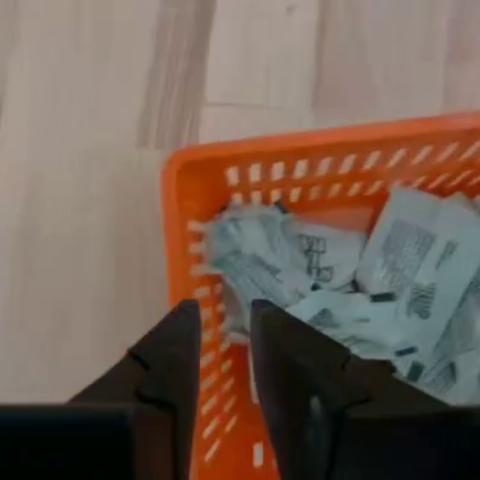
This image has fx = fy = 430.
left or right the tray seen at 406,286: Right.
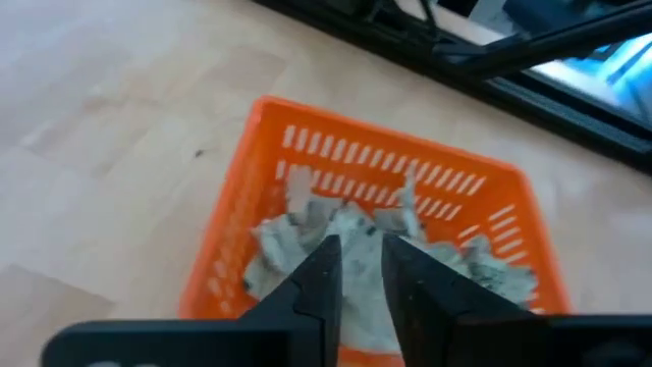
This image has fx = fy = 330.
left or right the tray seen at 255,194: Left.
